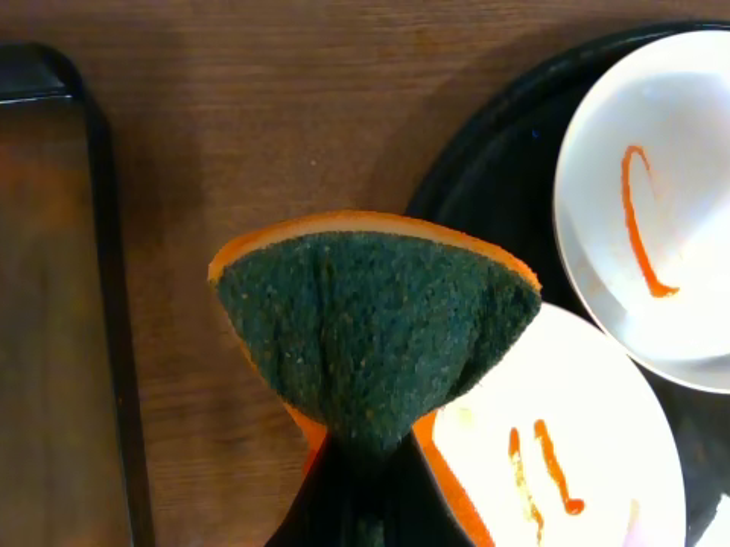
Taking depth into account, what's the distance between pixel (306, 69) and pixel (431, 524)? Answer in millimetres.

248

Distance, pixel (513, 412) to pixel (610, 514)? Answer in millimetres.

72

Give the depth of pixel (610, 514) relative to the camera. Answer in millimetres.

240

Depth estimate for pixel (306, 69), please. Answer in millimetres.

262

